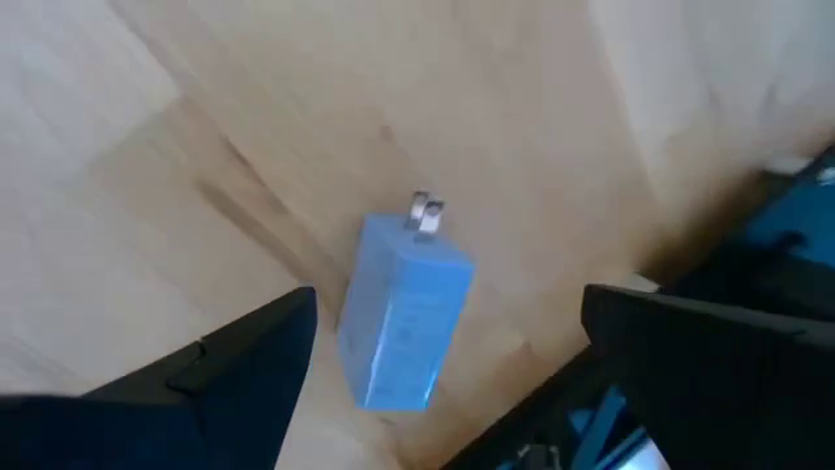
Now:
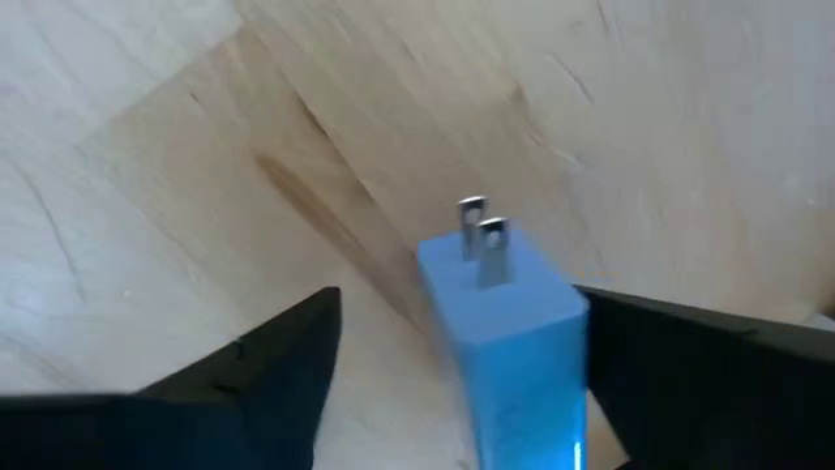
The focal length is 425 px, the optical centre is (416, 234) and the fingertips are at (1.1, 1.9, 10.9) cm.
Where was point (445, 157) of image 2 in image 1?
[339, 174]
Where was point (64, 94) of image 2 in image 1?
[51, 147]
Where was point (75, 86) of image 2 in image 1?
[59, 141]
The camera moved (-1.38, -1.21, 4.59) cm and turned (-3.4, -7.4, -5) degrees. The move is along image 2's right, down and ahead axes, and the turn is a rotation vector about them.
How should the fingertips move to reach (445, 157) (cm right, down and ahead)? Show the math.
In image 1: (339, 174)
Lens distortion: small
With the camera's turn undone = (339, 174) rotated by (3.4, 7.4, 5) degrees = (401, 145)
Shift in x = 401 - 445 = -44 px
Pixels from centre = 401 - 416 = -15 px
Depth = (focal length * move right - pixels from centre * move ahead) / shift = (425 * (-1.38) - (-15) * 4.59) / (-44) = (-586.5 - (-68.85)) / (-44) = -517.65 / (-44) = 11.8 cm
Right of the camera = (x - centre x) * depth / focal length = (445 - 416) * 11.8 / 425 = 0.8 cm
Down from the camera = (y - centre y) * depth / focal length = (157 - 234) * 11.8 / 425 = -2.1 cm
From the fingertips = (right, down, depth) - fingertips = (0.8, -2.1, 11.8) - (1.1, 1.9, 10.9) = (-0.3, -4.0, 0.9) cm
Between the fingers? no
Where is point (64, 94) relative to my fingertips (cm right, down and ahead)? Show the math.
In image 1: (51, 147)
Lens distortion: small
With the camera's turn undone = (51, 147) rotated by (3.4, 7.4, 5) degrees = (142, 103)
Shift in x = 142 - 64 = 78 px
Pixels from centre = 142 - 416 = -274 px
Depth = (focal length * move right - pixels from centre * move ahead) / shift = (425 * (-1.38) - (-274) * 4.59) / 78 = (-586.5 - (-1257.66)) / 78 = 671.16 / 78 = 8.6 cm
Right of the camera ~ -7.3 cm
Down from the camera ~ -2.9 cm
From the fingertips = (right, down, depth) - fingertips = (-7.3, -2.9, 8.6) - (1.1, 1.9, 10.9) = (-8.4, -4.8, -2.3) cm
Between the fingers? no
